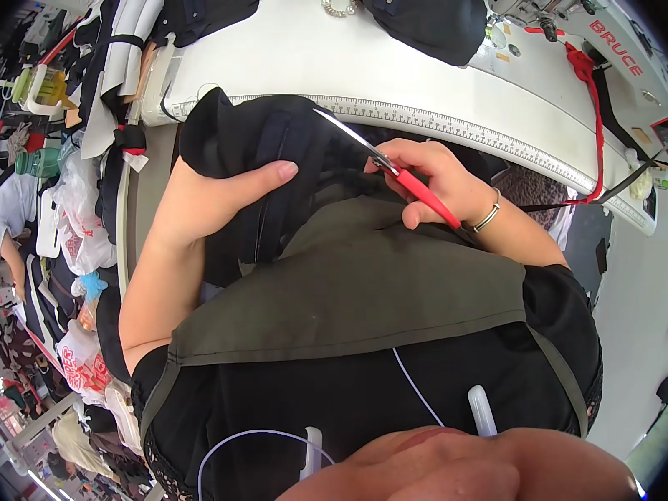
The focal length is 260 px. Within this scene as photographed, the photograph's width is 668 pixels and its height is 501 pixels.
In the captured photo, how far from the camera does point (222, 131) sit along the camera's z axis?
0.134m

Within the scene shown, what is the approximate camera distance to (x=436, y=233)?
324 millimetres

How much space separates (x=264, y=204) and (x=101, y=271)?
0.553 m

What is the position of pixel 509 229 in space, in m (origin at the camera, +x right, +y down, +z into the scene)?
(0.204, -0.025, 0.248)

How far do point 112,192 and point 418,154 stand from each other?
1.628 feet

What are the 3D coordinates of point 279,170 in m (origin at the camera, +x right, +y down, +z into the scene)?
(-0.037, -0.056, 0.172)

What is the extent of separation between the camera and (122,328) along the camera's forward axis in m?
0.220

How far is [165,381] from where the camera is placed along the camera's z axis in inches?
6.39

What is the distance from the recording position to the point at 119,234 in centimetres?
34.9

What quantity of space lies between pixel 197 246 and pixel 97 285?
513mm

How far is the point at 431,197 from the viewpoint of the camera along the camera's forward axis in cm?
20.9

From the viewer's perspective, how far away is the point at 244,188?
16.5cm

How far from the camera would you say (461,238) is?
12.68 inches

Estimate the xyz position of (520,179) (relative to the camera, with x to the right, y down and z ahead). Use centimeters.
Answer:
(71.5, -27.6, 76.6)

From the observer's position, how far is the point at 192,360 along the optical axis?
0.179 metres
